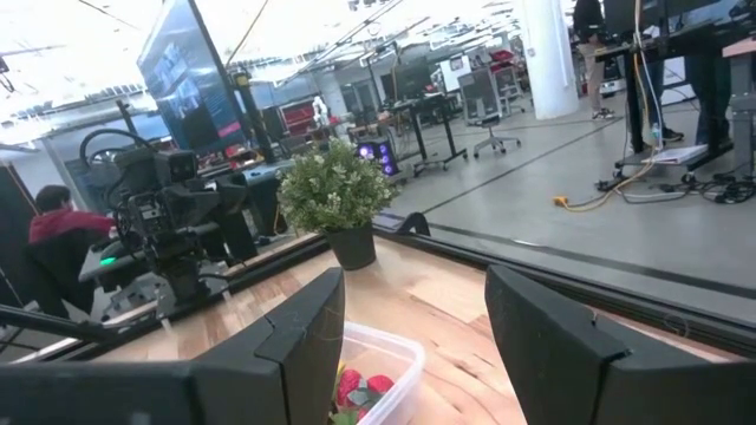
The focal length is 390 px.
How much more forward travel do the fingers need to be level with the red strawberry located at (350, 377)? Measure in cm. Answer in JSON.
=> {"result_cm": 18.0}
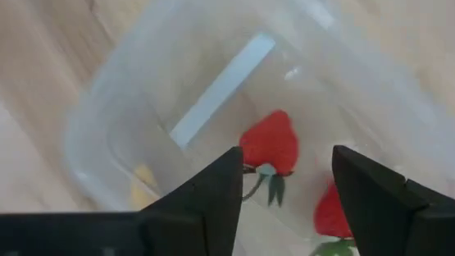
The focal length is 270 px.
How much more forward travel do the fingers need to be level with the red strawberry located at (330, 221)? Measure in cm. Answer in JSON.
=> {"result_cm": 2.0}
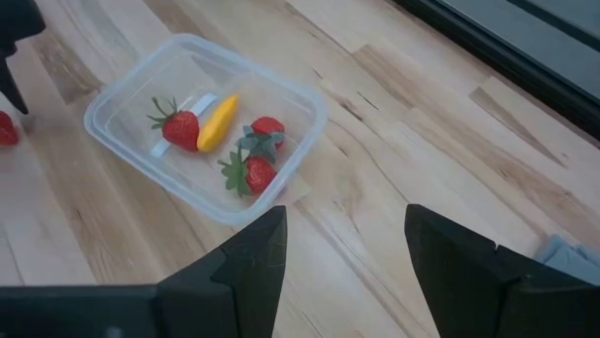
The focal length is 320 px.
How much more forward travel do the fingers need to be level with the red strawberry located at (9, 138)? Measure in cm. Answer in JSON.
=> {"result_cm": 19.2}
